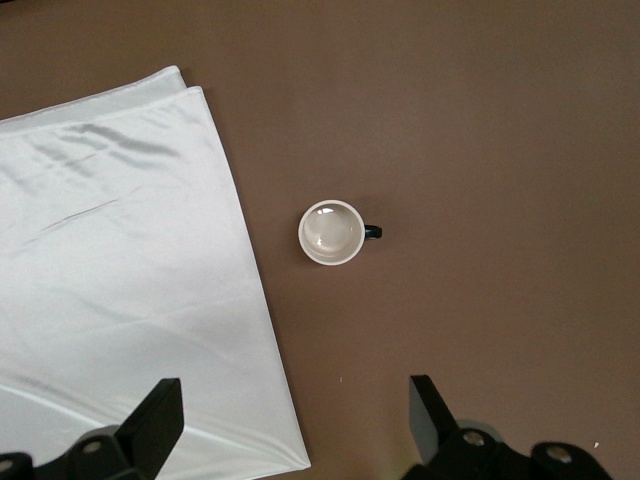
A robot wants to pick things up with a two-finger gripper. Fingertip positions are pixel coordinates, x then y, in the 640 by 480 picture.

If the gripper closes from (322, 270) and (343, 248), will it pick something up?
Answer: No

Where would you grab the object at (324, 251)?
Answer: [[339, 240], [349, 268]]

